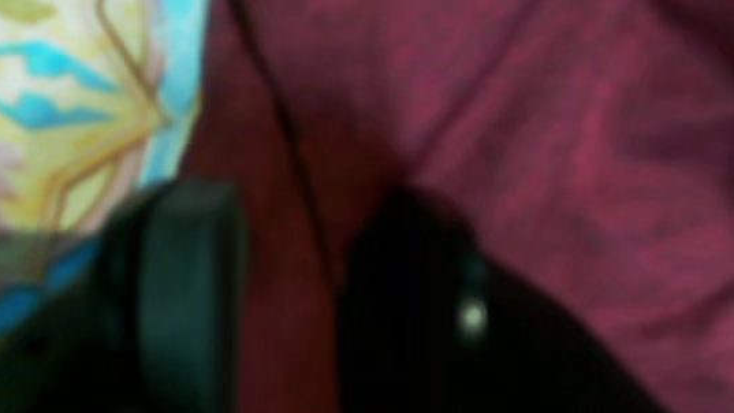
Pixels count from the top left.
Input: What's the straight distance from the shirt at 723,136 over to the spot at pixel 578,26?
(a) 0.02 metres
(b) 0.01 metres
(c) 0.03 metres
Output: c
Input: The shirt at 723,136 is less than 0.08 metres from camera, true?
(a) Yes
(b) No
Output: b
Input: how far the spot at pixel 521,30 from the spot at pixel 254,363
(a) 0.12 metres
(b) 0.03 metres
(c) 0.06 metres
(d) 0.23 metres
Output: c
Input: Tell me the distance from the camera to the spot at pixel 388,2.
(a) 0.02 metres
(b) 0.05 metres
(c) 0.10 metres
Output: c
Input: please estimate depth for the spot at pixel 521,30
(a) 0.06 metres
(b) 0.11 metres
Output: b
Input: Please tell me whether the spot at pixel 479,311 or the spot at pixel 578,26 is farther from the camera.
(a) the spot at pixel 479,311
(b) the spot at pixel 578,26
Output: b
Input: I need to know if the spot at pixel 253,175 is closer than 0.17 metres to the camera.
(a) Yes
(b) No
Output: a
Input: The spot at pixel 253,175 and the spot at pixel 388,2: distance?
(a) 0.06 metres
(b) 0.03 metres
Output: b
